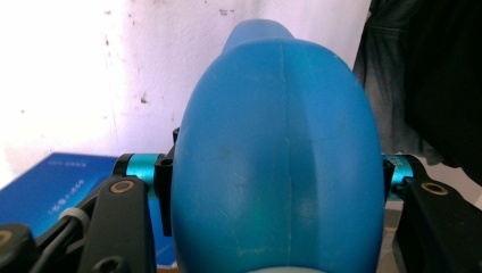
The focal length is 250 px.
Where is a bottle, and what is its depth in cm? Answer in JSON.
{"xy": [275, 158], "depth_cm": 6.4}
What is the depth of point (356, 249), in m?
0.063
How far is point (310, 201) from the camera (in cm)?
6.2
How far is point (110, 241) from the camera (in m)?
0.055
